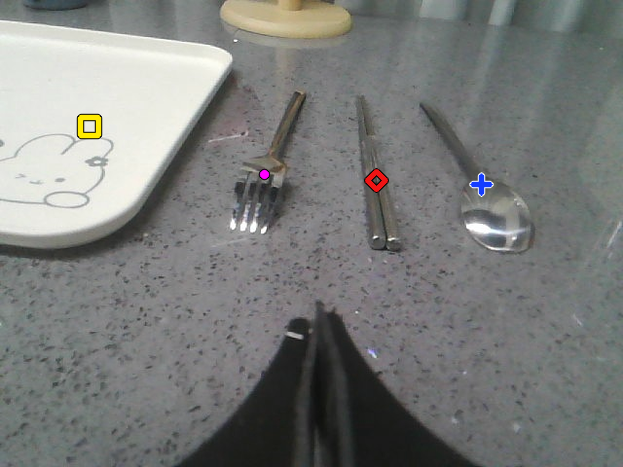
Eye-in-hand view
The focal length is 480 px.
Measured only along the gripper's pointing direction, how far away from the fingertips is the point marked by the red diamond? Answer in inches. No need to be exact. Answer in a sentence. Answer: The point marked by the red diamond is 6 inches ahead.
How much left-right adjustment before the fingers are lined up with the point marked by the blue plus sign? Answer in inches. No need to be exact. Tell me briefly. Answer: Looks like 4 inches right.
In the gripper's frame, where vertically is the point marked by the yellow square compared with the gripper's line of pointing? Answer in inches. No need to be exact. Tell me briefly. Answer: I'd say 1 inch up.
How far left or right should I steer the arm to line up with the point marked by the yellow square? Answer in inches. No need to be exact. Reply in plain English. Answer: For the point marked by the yellow square: 5 inches left.
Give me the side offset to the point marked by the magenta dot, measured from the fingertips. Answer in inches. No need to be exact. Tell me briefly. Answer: Approximately 1 inch left.
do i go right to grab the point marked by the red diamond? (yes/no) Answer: yes
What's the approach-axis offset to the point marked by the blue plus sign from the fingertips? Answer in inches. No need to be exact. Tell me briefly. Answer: Estimated 6 inches.
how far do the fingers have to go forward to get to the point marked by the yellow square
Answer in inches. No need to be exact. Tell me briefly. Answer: 8 inches more.
